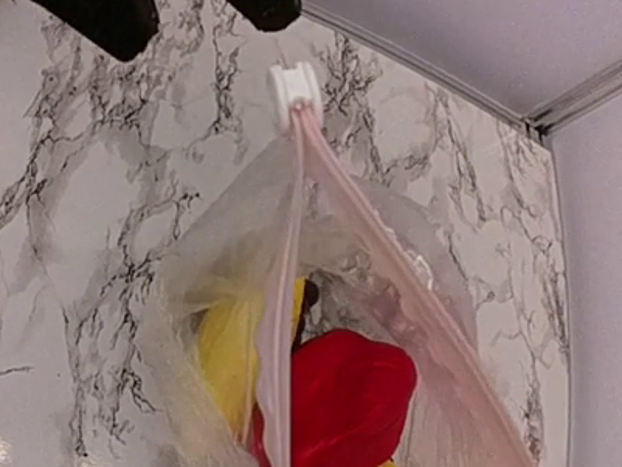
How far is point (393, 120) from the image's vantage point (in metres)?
0.560

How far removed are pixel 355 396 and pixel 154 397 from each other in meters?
0.167

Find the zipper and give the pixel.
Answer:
[278,348]

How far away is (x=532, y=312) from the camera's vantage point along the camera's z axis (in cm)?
58.1

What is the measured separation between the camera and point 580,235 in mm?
661

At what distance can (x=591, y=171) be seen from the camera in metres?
0.670

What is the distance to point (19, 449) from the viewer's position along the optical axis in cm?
28.9

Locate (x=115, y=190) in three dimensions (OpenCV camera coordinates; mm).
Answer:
(-146, -34, 383)

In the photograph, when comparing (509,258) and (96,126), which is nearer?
(96,126)

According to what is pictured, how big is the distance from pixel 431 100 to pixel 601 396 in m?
0.407

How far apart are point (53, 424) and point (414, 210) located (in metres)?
0.377

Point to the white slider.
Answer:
(287,92)

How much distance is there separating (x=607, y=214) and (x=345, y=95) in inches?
15.04

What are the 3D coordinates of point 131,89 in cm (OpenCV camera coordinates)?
(-14.8, -12.2, 41.7)

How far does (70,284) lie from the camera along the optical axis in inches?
13.51

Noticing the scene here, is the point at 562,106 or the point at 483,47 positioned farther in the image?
the point at 562,106

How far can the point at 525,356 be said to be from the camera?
551 millimetres

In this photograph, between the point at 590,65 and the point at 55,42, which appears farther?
the point at 590,65

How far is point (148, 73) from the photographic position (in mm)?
430
